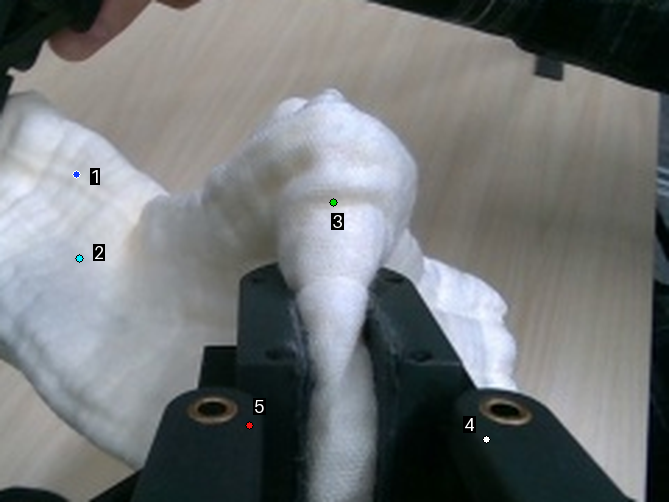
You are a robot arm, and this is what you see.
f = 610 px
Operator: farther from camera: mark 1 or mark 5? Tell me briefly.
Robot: Mark 1, I'd say.
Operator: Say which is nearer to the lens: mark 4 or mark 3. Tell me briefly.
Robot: Pretty sure it's mark 4.
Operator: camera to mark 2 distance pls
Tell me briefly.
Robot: Mark 2 sits about 0.16 meters away.
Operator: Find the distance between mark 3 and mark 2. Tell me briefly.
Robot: That's roughly 0.08 meters.
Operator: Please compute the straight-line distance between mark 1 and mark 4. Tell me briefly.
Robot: Best guess: 0.15 meters.
